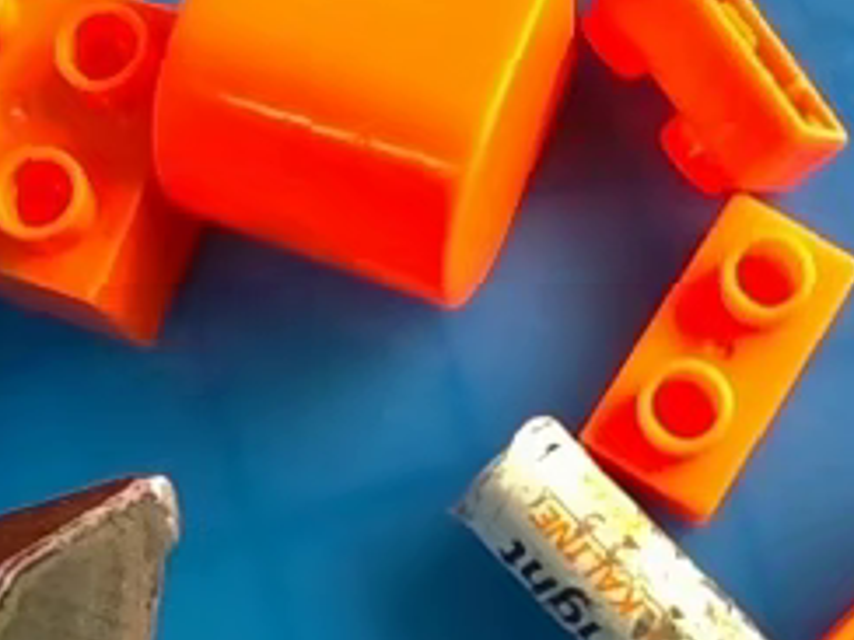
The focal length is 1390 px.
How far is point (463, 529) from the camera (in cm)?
14.1
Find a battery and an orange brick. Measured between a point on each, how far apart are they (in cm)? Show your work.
Battery: pixel (666, 634), depth ≈ 12.6 cm
Orange brick: pixel (719, 361), depth ≈ 13.5 cm
Difference across the image ≈ 2.6 cm
Depth difference = 13.5 - 12.6 = 0.9 cm
Straight-line distance = √(difference across the image² + depth difference²) = √(2.6² + 0.9²) = 2.8 cm
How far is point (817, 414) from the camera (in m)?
0.14
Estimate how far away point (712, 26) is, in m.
0.14
